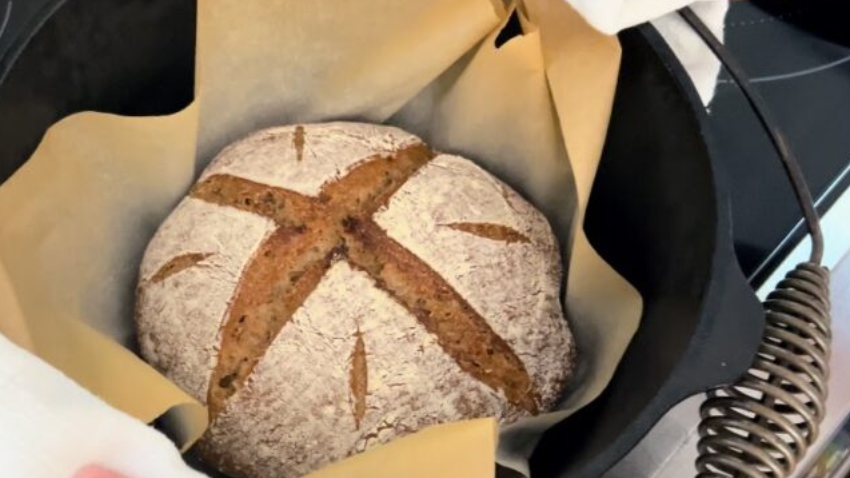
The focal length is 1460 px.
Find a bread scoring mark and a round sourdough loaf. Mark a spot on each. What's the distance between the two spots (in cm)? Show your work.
Bread scoring mark: pixel (363, 253), depth ≈ 66.0 cm
Round sourdough loaf: pixel (350, 301), depth ≈ 64.6 cm
Difference across the image ≈ 2.3 cm
Depth difference = 66.0 - 64.6 = 1.4 cm
Total distance = √(difference across the image² + depth difference²) = √(2.3² + 1.4²) = 2.7 cm
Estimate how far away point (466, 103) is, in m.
0.716
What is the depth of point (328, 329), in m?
0.643
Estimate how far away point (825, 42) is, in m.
0.766
